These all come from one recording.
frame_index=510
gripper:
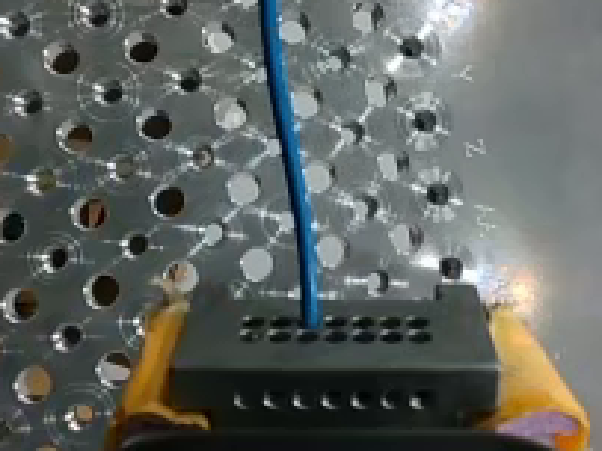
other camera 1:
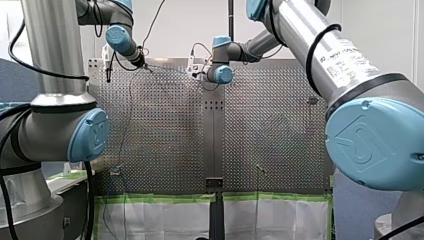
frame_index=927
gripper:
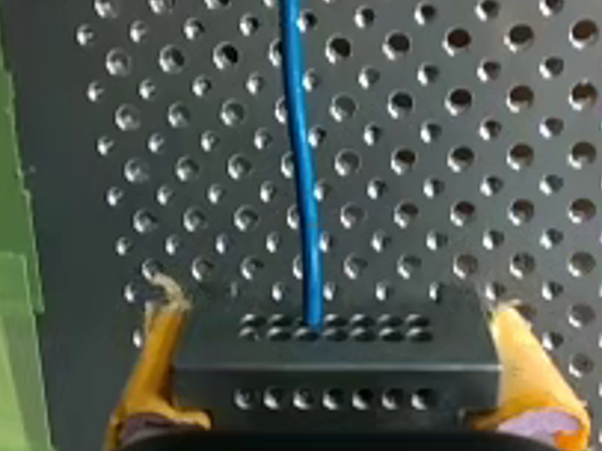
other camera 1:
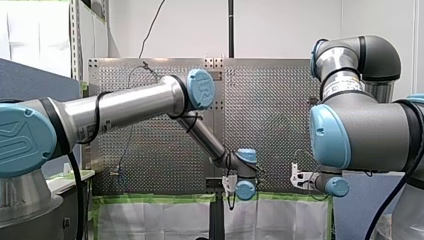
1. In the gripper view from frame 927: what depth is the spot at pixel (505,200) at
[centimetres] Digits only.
31.2
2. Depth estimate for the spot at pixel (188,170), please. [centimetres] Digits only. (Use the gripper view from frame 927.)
33.4
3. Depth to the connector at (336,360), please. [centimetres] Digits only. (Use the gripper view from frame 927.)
11.2
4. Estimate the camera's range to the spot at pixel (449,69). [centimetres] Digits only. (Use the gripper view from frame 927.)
30.0
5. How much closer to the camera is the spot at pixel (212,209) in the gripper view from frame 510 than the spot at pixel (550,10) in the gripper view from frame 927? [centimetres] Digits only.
5.8
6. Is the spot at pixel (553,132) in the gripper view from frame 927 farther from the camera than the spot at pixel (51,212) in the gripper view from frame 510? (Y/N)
Y
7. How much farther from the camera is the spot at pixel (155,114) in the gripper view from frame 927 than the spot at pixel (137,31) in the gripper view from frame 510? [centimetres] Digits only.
9.3
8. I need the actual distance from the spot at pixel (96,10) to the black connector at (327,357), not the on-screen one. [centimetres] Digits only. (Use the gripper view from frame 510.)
16.0
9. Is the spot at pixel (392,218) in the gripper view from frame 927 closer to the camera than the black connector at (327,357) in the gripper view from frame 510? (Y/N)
N
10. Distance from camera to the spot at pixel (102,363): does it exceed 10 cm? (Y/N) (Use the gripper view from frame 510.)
Y
